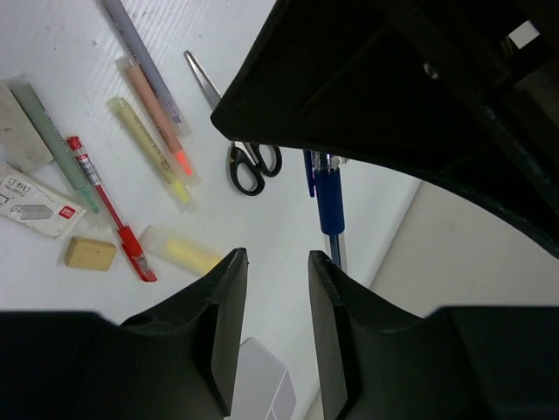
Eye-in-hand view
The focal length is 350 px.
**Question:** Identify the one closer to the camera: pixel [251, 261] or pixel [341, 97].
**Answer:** Pixel [341, 97]

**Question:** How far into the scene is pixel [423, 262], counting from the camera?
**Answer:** 626 mm

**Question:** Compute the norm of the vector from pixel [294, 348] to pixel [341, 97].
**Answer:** 522 mm

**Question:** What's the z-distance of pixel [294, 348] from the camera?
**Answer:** 554 mm

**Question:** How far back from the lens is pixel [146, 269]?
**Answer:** 315 mm

